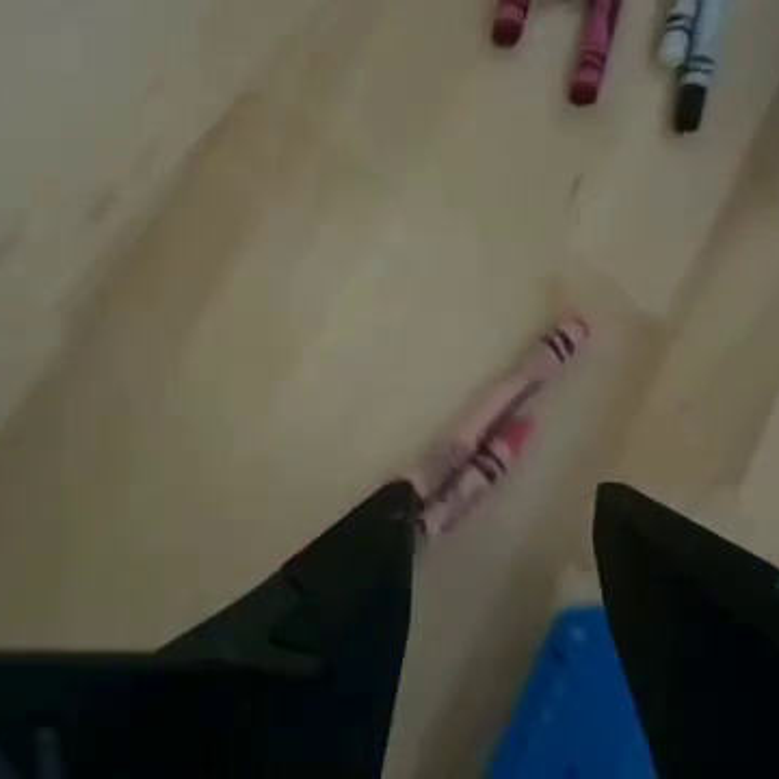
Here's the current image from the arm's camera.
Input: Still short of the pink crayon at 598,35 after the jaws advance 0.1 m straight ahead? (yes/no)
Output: yes
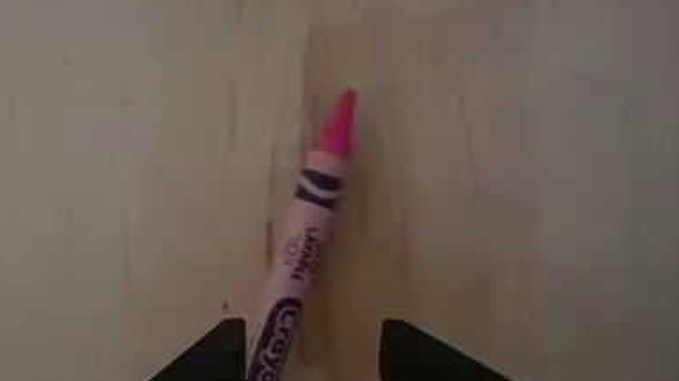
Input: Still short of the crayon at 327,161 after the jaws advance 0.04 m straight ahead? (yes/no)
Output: no
